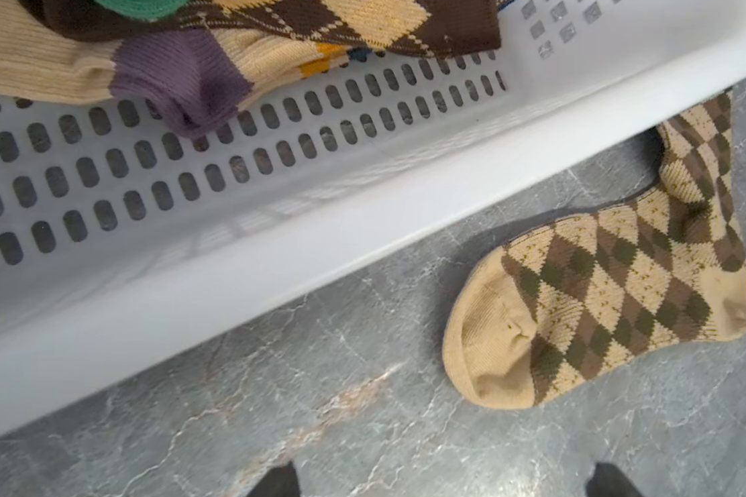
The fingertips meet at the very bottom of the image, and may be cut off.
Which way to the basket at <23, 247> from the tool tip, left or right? left
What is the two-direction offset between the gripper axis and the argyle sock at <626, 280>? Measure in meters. right: 0.100 meters and down: 0.036 meters
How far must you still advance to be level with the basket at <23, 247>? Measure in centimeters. 7.6 centimeters
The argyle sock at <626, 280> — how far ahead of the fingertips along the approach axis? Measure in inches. 5.4 inches
